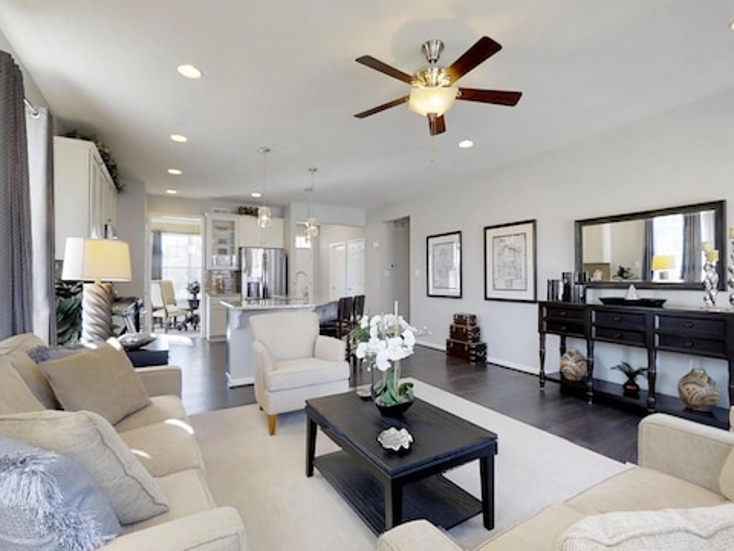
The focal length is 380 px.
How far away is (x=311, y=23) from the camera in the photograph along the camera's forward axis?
2253 millimetres

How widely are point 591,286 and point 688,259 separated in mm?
917

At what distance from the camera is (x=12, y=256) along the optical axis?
7.39ft

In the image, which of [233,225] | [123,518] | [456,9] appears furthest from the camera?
[233,225]

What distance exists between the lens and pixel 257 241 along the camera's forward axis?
309 inches

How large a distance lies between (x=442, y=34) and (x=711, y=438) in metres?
2.41

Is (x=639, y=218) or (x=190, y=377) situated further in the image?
(x=190, y=377)

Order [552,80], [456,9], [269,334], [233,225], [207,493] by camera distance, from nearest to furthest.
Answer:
[207,493] < [456,9] < [552,80] < [269,334] < [233,225]

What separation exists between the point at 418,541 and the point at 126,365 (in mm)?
1925

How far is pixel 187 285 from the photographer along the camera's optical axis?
32.7 ft

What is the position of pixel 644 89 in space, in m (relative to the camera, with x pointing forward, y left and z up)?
(2.97, -2.22, 1.48)

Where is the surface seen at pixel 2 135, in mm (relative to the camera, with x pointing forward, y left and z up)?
(2203, 2006, 773)

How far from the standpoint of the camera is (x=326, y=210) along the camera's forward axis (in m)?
7.98

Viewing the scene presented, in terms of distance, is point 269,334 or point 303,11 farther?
point 269,334

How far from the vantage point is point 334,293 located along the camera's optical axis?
928 cm

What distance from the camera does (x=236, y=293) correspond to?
25.9 feet

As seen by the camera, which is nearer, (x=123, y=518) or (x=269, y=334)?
(x=123, y=518)

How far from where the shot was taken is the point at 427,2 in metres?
2.03

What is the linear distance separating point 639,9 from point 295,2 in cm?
190

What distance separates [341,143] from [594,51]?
8.24ft

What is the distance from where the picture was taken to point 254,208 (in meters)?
7.92

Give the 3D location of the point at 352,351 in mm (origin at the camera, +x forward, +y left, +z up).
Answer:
(4766, 170, -935)

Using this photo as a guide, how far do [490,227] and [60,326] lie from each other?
4823mm
